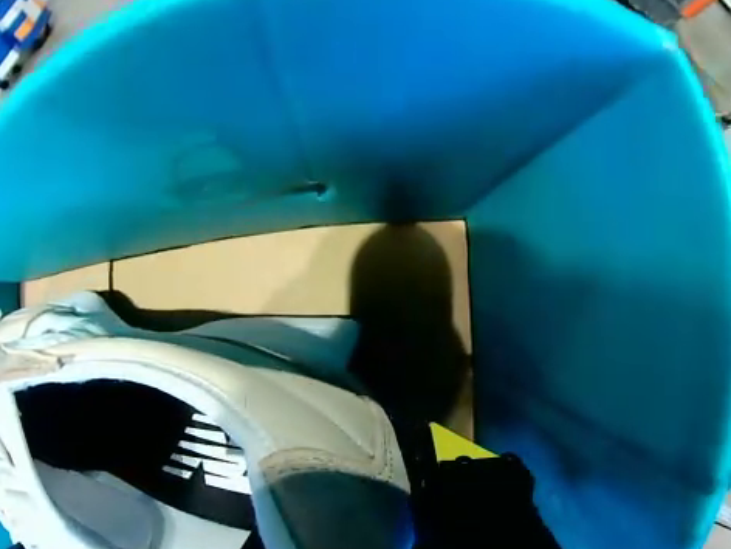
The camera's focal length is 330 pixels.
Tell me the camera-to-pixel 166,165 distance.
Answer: roughly 7.4 centimeters
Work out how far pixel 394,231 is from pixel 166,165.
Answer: roughly 11.0 centimeters
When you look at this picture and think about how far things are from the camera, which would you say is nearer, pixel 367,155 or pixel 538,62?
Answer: pixel 538,62
